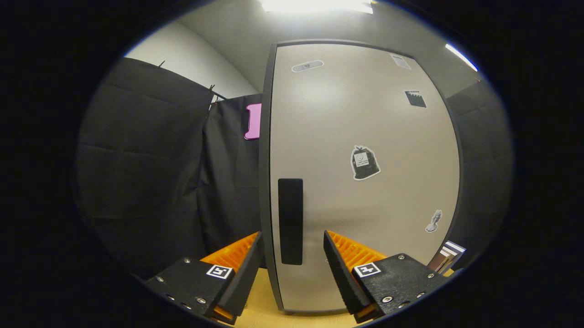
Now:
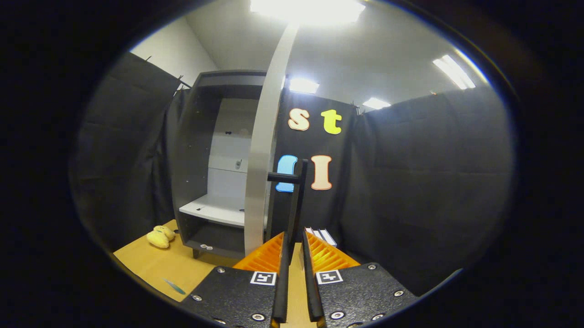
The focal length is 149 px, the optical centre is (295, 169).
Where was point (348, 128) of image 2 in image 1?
hidden
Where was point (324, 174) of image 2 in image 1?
hidden
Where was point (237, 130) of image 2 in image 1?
hidden
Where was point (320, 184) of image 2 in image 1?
hidden
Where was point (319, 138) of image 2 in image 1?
hidden
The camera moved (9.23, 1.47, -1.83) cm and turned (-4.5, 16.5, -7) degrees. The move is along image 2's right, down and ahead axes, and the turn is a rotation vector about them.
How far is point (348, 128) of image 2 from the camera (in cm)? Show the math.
Match in image 1: hidden, so can't triangulate
Depth by eye ≈ 104.3 cm
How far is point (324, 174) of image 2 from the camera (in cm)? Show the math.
Match in image 1: hidden, so can't triangulate
Depth by eye ≈ 103.0 cm
